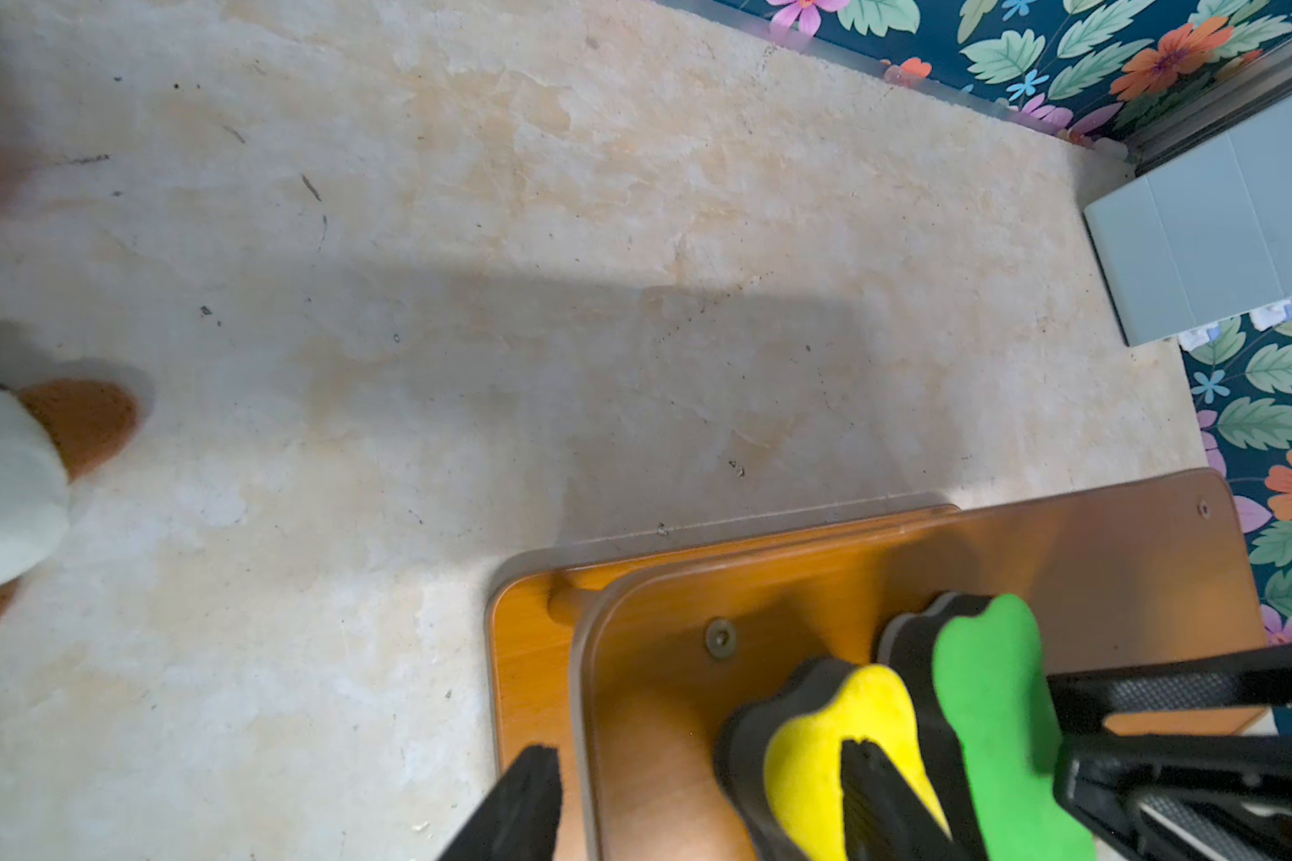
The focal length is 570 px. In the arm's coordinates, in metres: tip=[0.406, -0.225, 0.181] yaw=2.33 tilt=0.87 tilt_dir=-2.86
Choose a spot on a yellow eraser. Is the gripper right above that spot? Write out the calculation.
Yellow eraser: at (813, 753)
Spot straight below the gripper: (659, 745)
Offset right in the image: about 0.023 m
Offset up in the image: about -0.001 m
Image right, in the arm's axes = (cos(yaw), sin(yaw)) = (cos(2.33), sin(2.33)) = (-0.688, 0.725)
Image up, in the arm's axes = (-sin(yaw), cos(yaw)) = (-0.725, -0.688)
Move = offset right * image right + offset up * image up = 0.023 * (-0.688, 0.725) + (-0.001) * (-0.725, -0.688) = (-0.015, 0.017) m
New position = tip + move = (0.406, -0.225) + (-0.015, 0.017) = (0.391, -0.208) m
Length of the move = sqrt((-0.015)^2 + 0.017^2) = 0.023 m
Lined up (within 0.02 m)? 0.023 >= 0.02, so no
